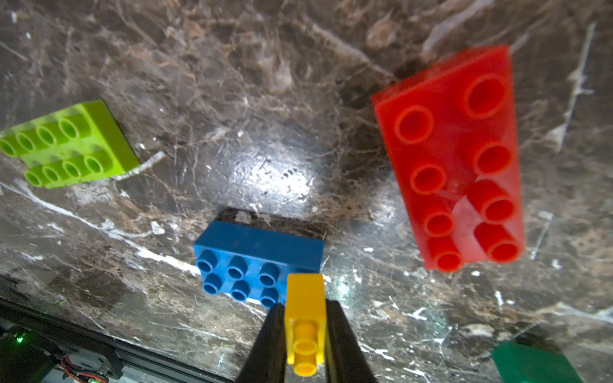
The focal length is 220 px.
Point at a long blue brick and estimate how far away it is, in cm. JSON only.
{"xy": [245, 257], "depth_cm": 10.3}
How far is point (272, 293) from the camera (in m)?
0.11
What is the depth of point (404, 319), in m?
0.13
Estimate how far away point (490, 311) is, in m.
0.12
